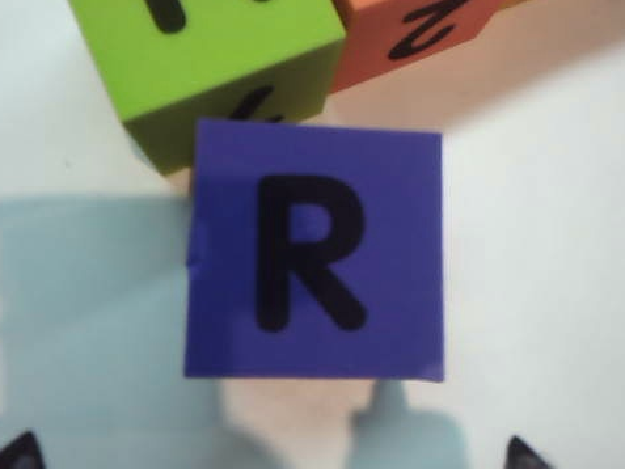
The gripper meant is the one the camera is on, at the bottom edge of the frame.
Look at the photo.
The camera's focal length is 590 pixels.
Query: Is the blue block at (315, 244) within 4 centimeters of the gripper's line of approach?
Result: Yes
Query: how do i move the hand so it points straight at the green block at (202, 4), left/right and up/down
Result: Left 1.7 centimeters and up 5.8 centimeters
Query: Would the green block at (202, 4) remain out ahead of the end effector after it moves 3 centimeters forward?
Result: Yes
